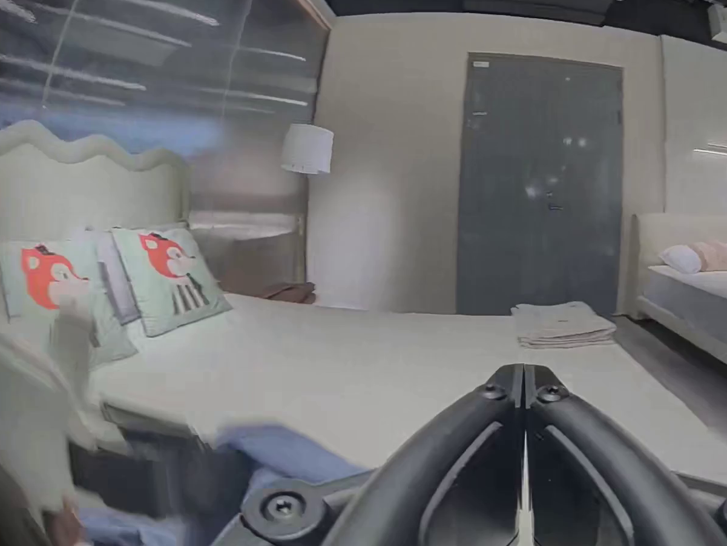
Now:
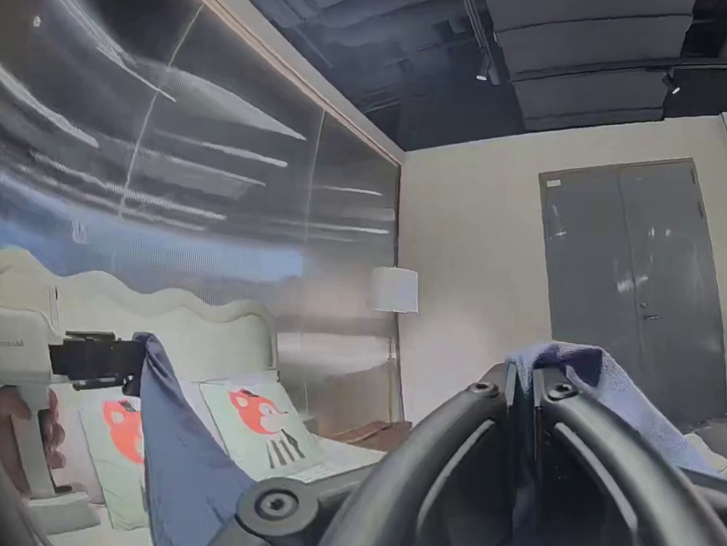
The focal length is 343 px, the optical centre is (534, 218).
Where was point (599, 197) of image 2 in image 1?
[524, 85]
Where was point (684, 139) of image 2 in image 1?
[619, 49]
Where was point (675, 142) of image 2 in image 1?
[609, 49]
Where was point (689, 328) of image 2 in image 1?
[590, 225]
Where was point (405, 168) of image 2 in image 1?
[334, 33]
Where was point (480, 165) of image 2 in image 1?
[411, 37]
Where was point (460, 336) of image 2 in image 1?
[368, 205]
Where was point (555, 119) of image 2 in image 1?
[495, 3]
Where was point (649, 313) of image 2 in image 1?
[554, 204]
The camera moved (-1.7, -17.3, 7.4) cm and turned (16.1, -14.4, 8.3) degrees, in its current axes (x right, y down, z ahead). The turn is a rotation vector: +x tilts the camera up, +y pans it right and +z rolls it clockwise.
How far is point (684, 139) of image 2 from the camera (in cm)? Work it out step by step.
Same point in image 1: (619, 49)
Lens distortion: too large to triangulate
Depth: about 303.9 cm
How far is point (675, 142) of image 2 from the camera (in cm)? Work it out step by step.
Same point in image 1: (609, 49)
Lens distortion: too large to triangulate
Depth: about 304.5 cm
